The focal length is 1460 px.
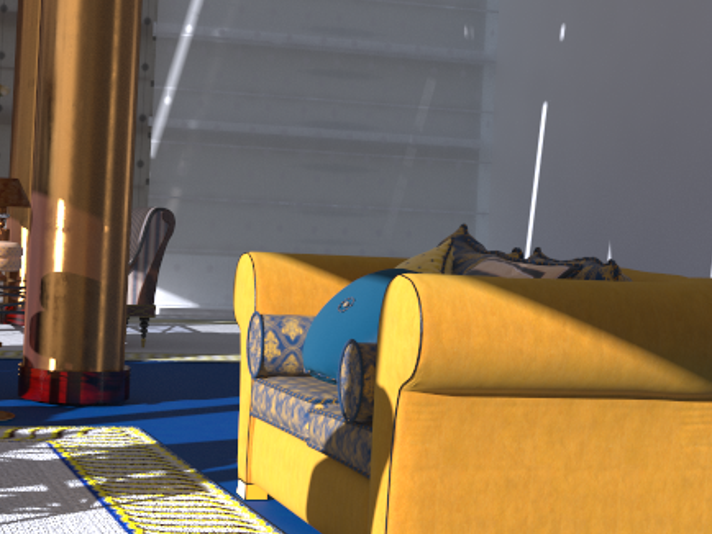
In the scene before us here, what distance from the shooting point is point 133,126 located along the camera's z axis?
7.12 m

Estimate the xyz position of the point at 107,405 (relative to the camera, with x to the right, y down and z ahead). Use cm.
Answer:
(-121, 68, 709)

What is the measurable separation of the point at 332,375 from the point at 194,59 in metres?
9.51

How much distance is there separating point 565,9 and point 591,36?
0.59 meters

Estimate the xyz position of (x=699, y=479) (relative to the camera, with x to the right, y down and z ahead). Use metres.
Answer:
(0.89, 0.55, 3.85)

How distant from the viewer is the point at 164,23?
1326 cm

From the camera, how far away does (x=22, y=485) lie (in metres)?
4.88

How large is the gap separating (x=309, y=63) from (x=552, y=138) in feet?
7.88

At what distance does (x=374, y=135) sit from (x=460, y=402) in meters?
10.6

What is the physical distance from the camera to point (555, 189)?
43.3ft

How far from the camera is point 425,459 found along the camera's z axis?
3.60 metres

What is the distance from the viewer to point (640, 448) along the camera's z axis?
379 cm

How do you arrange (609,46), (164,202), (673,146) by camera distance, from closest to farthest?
(673,146) < (609,46) < (164,202)

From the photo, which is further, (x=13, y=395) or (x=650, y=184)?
(x=650, y=184)

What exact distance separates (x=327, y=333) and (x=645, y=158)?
7.95 m

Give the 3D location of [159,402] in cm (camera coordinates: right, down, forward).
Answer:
(-99, 68, 732)

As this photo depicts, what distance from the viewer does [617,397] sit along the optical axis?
12.2 ft

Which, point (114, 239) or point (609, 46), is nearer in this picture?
point (114, 239)

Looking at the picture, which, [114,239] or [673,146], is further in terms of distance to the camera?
[673,146]

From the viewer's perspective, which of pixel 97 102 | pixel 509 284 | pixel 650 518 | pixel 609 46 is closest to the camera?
pixel 509 284

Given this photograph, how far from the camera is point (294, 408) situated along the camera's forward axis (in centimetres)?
436

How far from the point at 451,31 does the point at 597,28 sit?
2050 mm

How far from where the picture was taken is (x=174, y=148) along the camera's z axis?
13350mm
